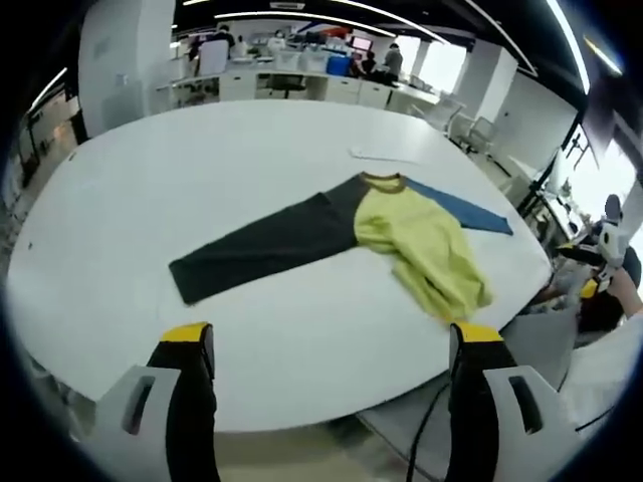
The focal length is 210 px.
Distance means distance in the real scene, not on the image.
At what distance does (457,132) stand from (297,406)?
12.944ft

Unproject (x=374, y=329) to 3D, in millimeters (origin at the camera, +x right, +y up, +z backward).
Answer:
(64, -137, -285)

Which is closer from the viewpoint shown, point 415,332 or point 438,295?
point 415,332

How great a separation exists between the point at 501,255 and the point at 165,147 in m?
1.086

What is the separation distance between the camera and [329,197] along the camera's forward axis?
44.7 centimetres

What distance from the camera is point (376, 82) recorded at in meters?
2.042

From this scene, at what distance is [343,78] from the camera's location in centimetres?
191.0

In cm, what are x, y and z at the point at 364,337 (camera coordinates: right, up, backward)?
(4.8, -14.4, -27.4)

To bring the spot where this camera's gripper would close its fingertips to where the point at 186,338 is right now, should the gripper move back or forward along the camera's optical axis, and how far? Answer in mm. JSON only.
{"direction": "back", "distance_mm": 50}

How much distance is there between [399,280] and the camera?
0.348 metres

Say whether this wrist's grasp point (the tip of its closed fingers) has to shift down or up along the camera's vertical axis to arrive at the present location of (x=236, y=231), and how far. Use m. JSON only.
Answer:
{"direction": "up", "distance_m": 0.058}

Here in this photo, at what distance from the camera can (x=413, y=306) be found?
1.047 ft

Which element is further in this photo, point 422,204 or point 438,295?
point 422,204

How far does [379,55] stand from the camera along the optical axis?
344.9cm

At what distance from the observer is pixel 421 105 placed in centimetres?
267.3

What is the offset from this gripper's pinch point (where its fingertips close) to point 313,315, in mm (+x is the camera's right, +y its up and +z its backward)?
(-20, -62, -160)

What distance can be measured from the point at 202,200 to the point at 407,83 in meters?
4.854

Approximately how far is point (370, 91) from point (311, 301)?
260.3 cm

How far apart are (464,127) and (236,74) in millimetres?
3475

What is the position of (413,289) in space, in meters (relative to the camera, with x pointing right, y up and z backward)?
(0.141, -0.091, -0.334)

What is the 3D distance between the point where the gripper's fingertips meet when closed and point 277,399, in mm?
179

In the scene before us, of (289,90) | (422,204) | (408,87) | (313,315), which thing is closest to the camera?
(313,315)

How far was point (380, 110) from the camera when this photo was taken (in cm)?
104.9

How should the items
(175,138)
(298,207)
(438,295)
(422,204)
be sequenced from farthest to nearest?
1. (175,138)
2. (422,204)
3. (298,207)
4. (438,295)

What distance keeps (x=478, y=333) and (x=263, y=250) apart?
1.030 feet

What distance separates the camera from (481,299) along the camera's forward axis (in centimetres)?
32.9

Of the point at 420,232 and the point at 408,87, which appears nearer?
the point at 420,232
